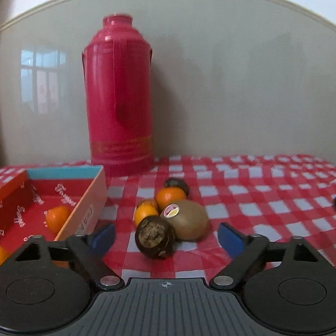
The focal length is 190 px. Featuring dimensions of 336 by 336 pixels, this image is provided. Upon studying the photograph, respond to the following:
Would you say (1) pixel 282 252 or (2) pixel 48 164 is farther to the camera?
(2) pixel 48 164

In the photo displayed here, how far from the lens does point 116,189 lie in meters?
0.346

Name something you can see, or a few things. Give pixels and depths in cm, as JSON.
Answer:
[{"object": "box", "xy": [90, 204], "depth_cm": 22.5}, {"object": "dark fruit", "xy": [155, 240], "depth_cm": 18.6}]

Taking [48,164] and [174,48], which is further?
[48,164]

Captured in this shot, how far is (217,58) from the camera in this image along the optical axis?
1.506 feet

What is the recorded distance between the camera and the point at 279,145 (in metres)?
0.542

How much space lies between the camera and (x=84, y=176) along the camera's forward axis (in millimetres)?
303

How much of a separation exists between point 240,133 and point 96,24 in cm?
52.9

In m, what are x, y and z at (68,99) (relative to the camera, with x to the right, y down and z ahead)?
(-0.289, -0.202, 0.484)

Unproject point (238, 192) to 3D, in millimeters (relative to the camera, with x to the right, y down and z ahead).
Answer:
(127, 43, 331)

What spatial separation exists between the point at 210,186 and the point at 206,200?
0.052 meters

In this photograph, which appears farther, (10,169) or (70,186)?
(10,169)

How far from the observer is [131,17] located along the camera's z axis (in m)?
0.328

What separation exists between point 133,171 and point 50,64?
432 millimetres

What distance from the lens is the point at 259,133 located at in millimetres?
530

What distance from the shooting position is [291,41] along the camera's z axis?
16.72 inches

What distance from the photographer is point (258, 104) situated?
1.644 ft

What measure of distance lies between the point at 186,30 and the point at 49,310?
581 millimetres
